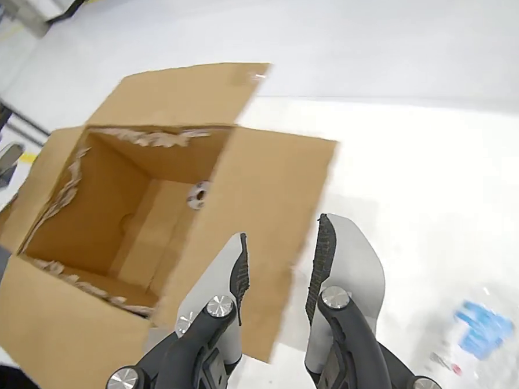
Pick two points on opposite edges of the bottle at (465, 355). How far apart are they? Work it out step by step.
Real size ≈ 7.8 cm
Edge pixels: (439, 339), (512, 385)
Size in pixels = √((512 − 439)² + (385 − 339)²) = 86 px
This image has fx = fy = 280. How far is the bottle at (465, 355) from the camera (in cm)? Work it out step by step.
Depth = focal length × real size ÷ size in pixels = 280 × 7.8 ÷ 86 = 25.4 cm
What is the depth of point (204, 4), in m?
2.114
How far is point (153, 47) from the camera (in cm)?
216.6
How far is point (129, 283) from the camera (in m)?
0.514
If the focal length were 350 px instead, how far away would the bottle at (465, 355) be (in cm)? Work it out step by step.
Depth = focal length × real size ÷ size in pixels = 350 × 7.8 ÷ 86 = 31.7 cm
